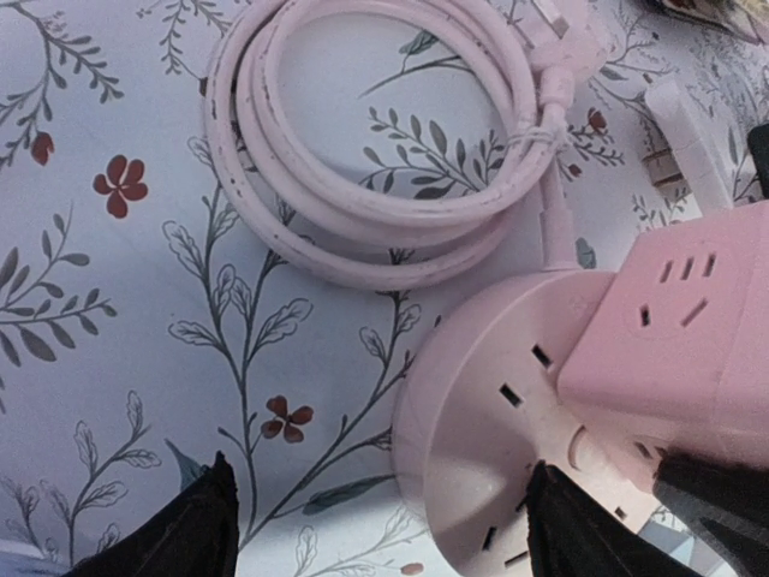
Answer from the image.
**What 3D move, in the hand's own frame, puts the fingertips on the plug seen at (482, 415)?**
right by 2.3 cm, up by 2.1 cm and forward by 0.6 cm

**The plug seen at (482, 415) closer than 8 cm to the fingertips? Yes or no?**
yes

